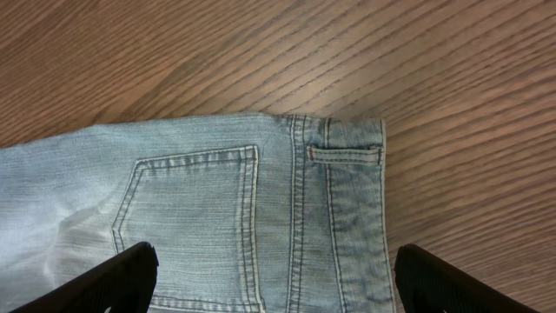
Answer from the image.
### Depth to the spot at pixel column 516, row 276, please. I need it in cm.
About 20.4 centimeters

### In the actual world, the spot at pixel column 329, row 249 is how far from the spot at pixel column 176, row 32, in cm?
About 21.6 centimeters

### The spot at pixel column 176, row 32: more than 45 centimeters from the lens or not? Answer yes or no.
No

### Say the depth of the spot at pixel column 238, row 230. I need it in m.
About 0.234 meters

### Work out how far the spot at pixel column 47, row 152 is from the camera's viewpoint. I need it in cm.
About 26.0 centimeters

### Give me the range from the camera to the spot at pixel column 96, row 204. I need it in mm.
About 259 millimeters

